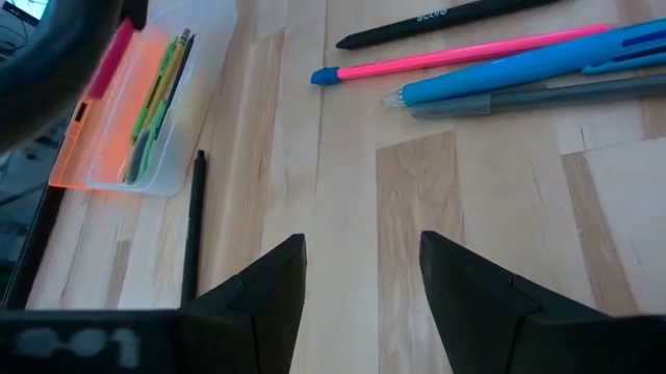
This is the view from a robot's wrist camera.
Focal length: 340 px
Input: With the yellow marker at (x=181, y=43) as reference, answer right or left: where is the light blue pen at (x=630, y=47) in the image?
Output: Right
Input: To reach the grey pen at (x=518, y=99), does the pink pen at (x=329, y=76) need to go left or right, judging by the image?
Output: Right
Input: Would a robot that picked up the grey pen at (x=518, y=99) and carried it to the pink pen at (x=329, y=76) need to move it farther from the camera or closer to the camera?
Output: Farther
Input: does moving the yellow marker at (x=181, y=43) to the light blue pen at (x=630, y=47) mean bringing it closer to the camera or farther from the camera?
Output: Closer
